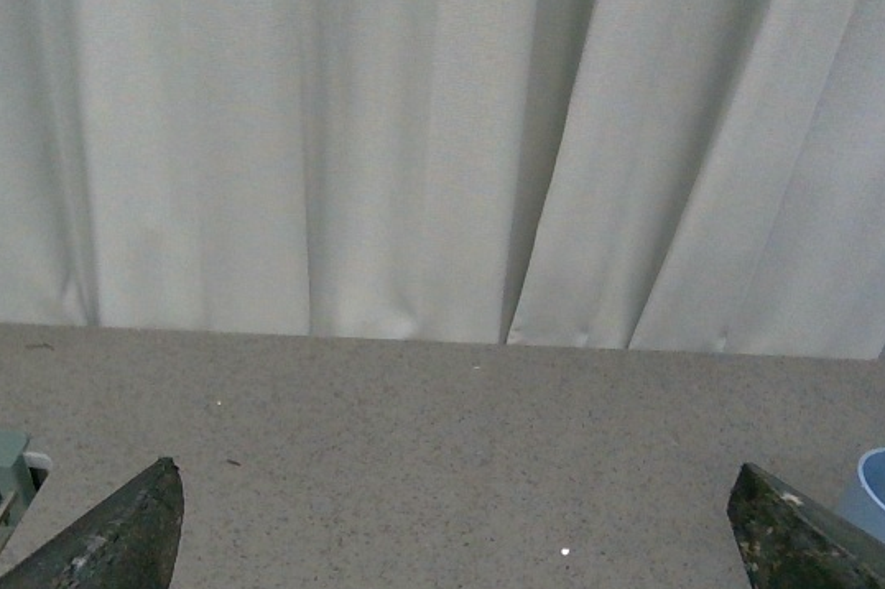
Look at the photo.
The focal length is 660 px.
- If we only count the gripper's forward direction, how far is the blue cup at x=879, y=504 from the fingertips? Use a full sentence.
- The along-axis distance from the fingertips to the blue cup at x=879, y=504 works out to 18.5 cm.
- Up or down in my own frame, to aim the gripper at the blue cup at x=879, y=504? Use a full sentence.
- In the end effector's frame, pointing straight at the blue cup at x=879, y=504 requires the gripper to move down.
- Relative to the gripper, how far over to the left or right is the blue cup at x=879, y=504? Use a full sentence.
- The off-center distance of the blue cup at x=879, y=504 from the gripper centerline is 25.2 cm to the right.
